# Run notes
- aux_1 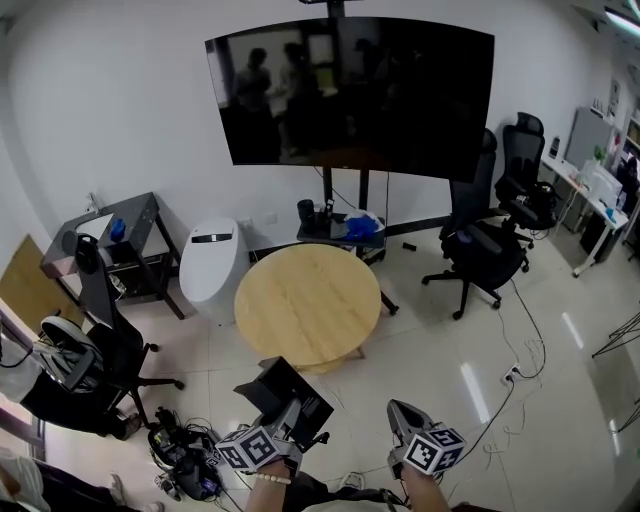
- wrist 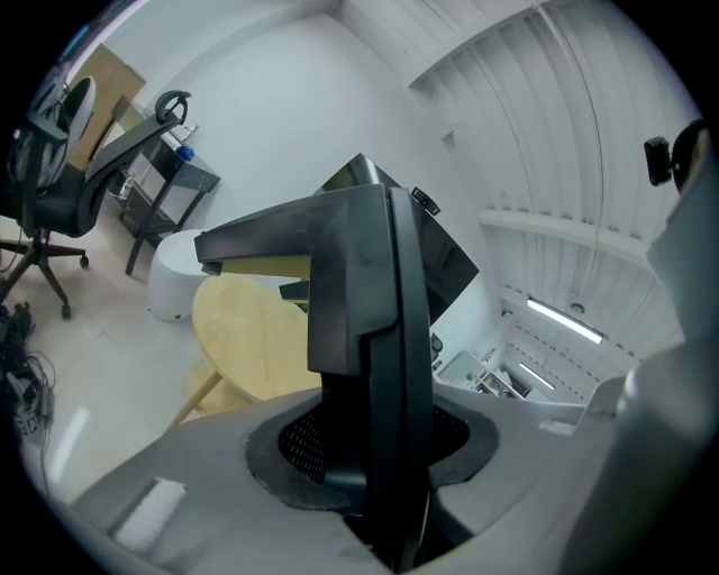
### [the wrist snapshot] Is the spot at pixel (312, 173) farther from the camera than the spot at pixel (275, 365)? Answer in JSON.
{"value": true}

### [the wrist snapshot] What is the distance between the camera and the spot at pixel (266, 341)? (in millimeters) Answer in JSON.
{"value_mm": 450}

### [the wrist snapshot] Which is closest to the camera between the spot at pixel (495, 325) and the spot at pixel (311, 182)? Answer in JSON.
{"value": "spot at pixel (311, 182)"}

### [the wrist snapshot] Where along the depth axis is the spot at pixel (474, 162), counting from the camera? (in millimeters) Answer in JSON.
{"value_mm": 1350}

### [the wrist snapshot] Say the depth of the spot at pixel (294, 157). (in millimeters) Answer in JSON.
{"value_mm": 1004}

